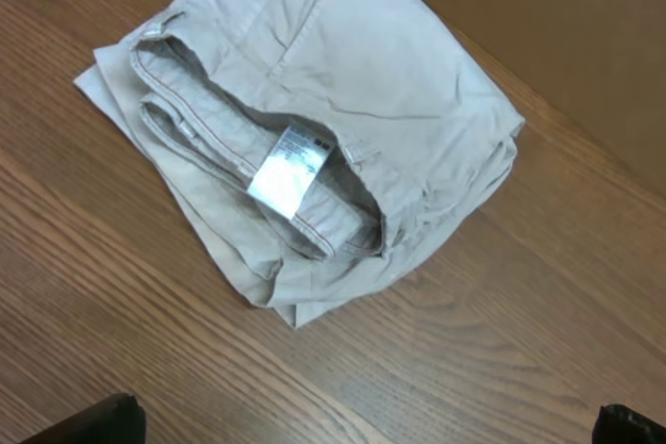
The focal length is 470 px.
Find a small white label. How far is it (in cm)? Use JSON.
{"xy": [288, 173], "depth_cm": 33.5}
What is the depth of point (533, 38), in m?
0.454
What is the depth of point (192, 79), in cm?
32.6
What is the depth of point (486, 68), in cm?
48.9
